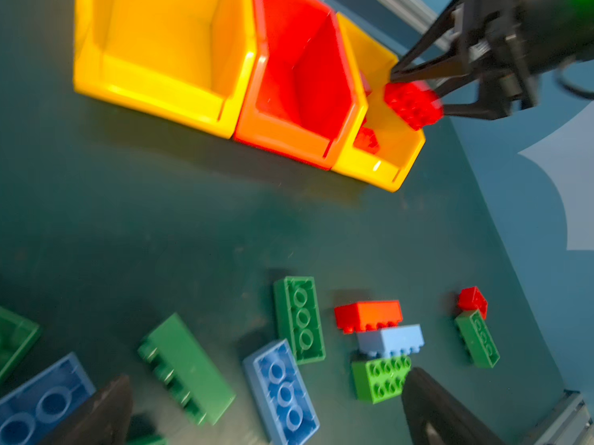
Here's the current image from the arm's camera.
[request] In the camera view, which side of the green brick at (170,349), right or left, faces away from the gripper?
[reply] left
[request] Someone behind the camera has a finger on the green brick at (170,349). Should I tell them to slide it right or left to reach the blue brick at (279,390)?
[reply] right
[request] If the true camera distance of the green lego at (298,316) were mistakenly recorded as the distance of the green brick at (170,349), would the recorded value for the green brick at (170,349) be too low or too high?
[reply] too high
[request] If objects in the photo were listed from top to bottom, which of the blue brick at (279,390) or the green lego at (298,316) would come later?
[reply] the blue brick
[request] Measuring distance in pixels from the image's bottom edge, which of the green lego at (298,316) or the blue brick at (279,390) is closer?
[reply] the blue brick
